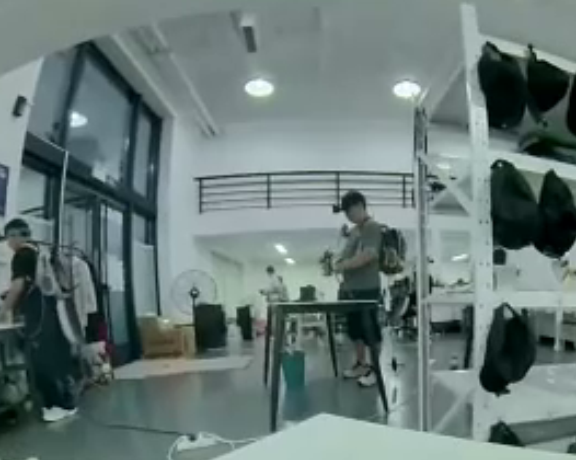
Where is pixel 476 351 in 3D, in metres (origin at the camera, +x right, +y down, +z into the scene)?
(0.519, 0.321, 0.778)

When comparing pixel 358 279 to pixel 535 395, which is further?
pixel 358 279

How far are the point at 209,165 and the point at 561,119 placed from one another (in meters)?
6.649

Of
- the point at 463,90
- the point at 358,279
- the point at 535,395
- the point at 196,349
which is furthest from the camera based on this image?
the point at 196,349

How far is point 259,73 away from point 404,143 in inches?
115.30

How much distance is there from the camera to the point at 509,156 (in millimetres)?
852

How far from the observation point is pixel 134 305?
522.1 centimetres

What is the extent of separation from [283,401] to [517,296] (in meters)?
2.170

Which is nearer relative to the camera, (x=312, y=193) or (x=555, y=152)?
(x=555, y=152)

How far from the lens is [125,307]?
5163 millimetres

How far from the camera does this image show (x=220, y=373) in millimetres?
3687

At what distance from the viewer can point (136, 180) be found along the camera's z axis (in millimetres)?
5982

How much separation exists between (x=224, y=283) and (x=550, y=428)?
654.5 cm

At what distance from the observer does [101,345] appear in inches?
137.00

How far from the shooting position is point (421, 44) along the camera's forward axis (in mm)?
4768

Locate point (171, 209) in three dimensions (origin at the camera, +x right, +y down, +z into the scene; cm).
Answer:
(-208.3, -42.3, 639.1)

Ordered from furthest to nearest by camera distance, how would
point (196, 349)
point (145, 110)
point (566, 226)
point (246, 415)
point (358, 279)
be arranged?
point (145, 110), point (196, 349), point (358, 279), point (246, 415), point (566, 226)

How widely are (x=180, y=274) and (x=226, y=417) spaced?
158.65 inches

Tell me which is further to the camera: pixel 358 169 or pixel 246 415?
pixel 358 169

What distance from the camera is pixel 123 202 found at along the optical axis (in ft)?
17.941

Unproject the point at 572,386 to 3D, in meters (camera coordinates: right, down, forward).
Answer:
(1.077, 0.541, 0.854)

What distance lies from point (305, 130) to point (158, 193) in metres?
2.946

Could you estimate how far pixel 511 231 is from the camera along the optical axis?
770mm
